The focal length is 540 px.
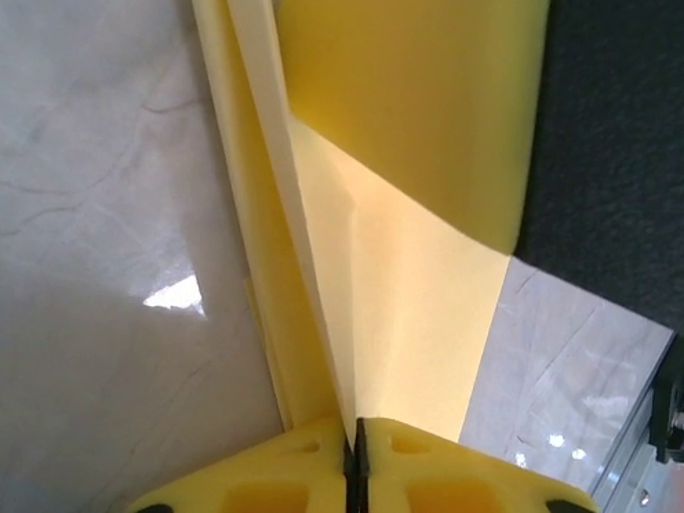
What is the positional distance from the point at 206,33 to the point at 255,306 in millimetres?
37

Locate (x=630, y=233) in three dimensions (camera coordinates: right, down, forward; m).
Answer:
(0.025, -0.002, 0.047)

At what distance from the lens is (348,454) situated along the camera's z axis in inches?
2.99

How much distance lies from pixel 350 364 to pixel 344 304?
0.038ft

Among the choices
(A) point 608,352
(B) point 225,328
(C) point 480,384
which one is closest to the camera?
(B) point 225,328

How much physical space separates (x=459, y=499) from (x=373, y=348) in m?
0.03

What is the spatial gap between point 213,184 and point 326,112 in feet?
0.06

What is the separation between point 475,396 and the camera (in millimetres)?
138

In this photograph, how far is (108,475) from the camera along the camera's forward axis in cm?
6.7

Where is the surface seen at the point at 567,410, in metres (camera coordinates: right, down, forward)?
(0.082, 0.056, 0.196)

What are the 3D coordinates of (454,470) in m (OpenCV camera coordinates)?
(0.015, 0.028, 0.071)

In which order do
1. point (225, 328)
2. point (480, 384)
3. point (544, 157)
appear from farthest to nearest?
point (480, 384)
point (225, 328)
point (544, 157)

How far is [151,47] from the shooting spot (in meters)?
0.06

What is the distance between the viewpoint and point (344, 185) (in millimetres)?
85

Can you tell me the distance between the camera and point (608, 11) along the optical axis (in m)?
0.04

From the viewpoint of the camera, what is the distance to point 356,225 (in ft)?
0.29

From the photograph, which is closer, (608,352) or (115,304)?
(115,304)

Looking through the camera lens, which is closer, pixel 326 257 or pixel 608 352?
pixel 326 257

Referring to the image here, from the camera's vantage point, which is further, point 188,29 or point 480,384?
point 480,384

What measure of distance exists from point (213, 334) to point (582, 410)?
18.4 centimetres

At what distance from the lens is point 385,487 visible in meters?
0.07

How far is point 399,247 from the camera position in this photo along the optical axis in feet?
0.32

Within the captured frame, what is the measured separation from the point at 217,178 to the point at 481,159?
35mm
